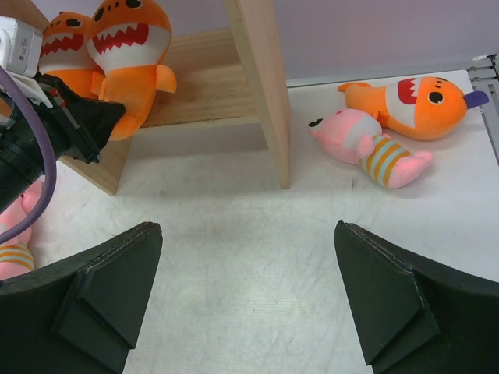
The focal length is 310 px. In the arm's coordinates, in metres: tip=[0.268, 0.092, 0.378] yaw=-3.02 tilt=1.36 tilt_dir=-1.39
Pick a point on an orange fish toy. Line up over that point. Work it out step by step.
Orange fish toy: pixel (65, 58)
Spot straight below the gripper: (310, 308)
Gap right in the picture ≈ -0.293 m
Gap up in the picture ≈ 0.309 m
Picture right, in the arm's axes = (cos(yaw), sin(yaw)) = (cos(-3.02), sin(-3.02)) = (-0.993, -0.121)
Picture up, in the arm's axes = (-sin(yaw), cos(yaw)) = (0.121, -0.993)
Move = gap right × picture right + gap up × picture up = -0.293 × (-0.993, -0.121) + 0.309 × (0.121, -0.993) = (0.328, -0.271) m
New position = tip + move = (0.268, 0.092) + (0.328, -0.271) = (0.596, -0.179) m
Distance to move = √(0.328² + (-0.271)²) = 0.425 m
Lined up already (within 0.02 m)? 0.425 ≥ 0.02, so no
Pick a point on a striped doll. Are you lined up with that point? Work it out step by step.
Striped doll: pixel (351, 135)
Spot straight below the gripper: (310, 308)
Gap right in the picture ≈ 0.096 m
Gap up in the picture ≈ 0.255 m
Picture right, in the arm's axes = (cos(yaw), sin(yaw)) = (cos(-3.02), sin(-3.02)) = (-0.993, -0.121)
Picture up, in the arm's axes = (-sin(yaw), cos(yaw)) = (0.121, -0.993)
Move = gap right × picture right + gap up × picture up = 0.096 × (-0.993, -0.121) + 0.255 × (0.121, -0.993) = (-0.064, -0.265) m
New position = tip + move = (0.268, 0.092) + (-0.064, -0.265) = (0.204, -0.173) m
Distance to move = √((-0.064)² + (-0.265)²) = 0.273 m
Lined up (within 0.02 m)? 0.273 ≥ 0.02, so no
